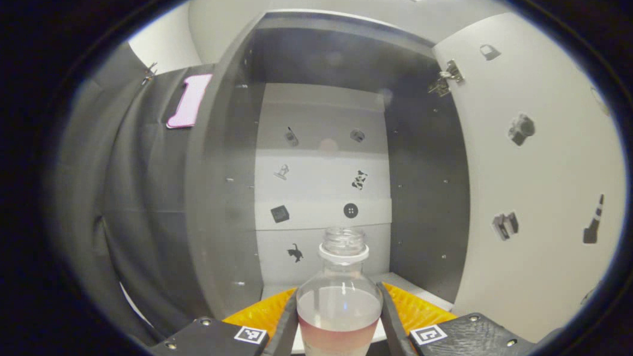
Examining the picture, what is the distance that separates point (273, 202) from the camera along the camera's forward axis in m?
0.470

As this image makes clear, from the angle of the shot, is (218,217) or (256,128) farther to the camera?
(256,128)

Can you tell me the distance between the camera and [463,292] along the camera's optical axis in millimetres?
206

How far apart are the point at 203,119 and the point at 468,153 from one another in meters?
0.385

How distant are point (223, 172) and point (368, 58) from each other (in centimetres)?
39.5

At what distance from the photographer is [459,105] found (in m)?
0.257

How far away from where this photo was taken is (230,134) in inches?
9.92

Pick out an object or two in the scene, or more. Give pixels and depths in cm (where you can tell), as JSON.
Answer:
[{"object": "cabinet door", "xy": [545, 171]}, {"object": "open cabinet", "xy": [322, 153], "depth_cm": 51.5}]

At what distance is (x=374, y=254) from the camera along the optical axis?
0.489m

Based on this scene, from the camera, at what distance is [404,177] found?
1.510 feet

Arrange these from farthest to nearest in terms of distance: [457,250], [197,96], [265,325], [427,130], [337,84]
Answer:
[197,96]
[337,84]
[427,130]
[457,250]
[265,325]

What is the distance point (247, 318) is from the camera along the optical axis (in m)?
0.076

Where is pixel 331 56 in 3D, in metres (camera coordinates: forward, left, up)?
(0.351, -0.022, 0.313)

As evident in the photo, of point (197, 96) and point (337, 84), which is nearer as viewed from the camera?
point (337, 84)

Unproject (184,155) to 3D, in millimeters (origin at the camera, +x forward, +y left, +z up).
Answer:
(629, 534, 114)

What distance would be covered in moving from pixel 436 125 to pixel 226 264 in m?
0.464

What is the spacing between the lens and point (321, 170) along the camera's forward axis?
1.657 feet

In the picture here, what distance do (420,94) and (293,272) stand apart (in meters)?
0.609
